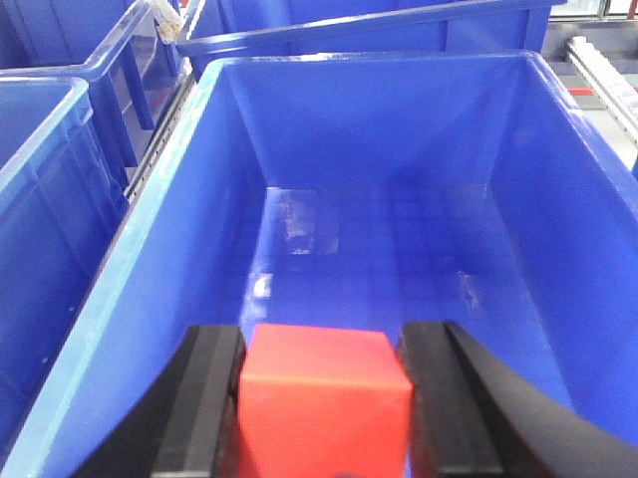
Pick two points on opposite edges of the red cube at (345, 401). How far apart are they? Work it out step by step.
Actual size ≈ 3.2 cm
Opposite edges: (239, 401), (411, 401)
Apparent size = 411 − 239 = 172 px
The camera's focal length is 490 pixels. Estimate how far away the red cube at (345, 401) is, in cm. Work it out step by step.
Depth = focal length × actual size / apparent size = 490 × 3.2 / 172 = 9.1 cm
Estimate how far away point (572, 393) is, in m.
0.398
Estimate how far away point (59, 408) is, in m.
0.236
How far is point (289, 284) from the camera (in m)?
0.516
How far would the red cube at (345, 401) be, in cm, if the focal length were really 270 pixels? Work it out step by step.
Depth = focal length × actual size / apparent size = 270 × 3.2 / 172 = 5.0 cm
